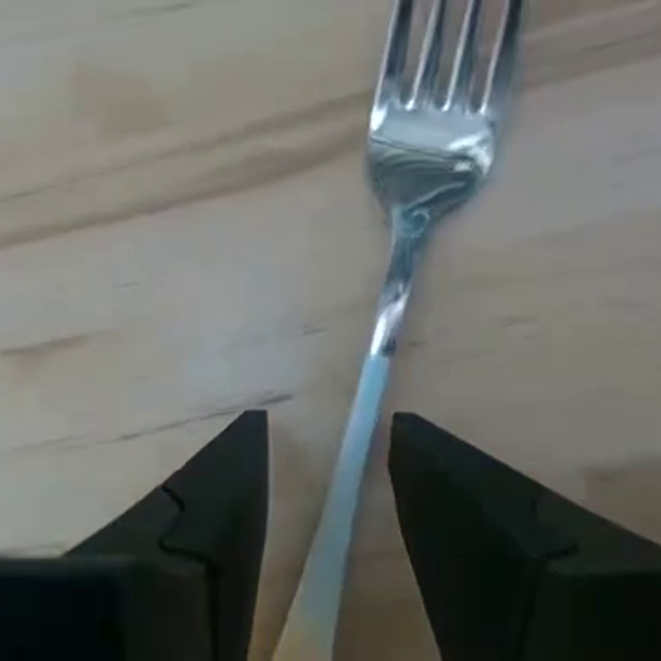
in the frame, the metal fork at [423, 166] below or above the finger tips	above
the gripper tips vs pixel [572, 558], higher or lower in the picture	higher
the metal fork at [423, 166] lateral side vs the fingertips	right
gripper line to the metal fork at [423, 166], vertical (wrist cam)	4.6 cm up
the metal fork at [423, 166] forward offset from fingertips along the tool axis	2.4 cm
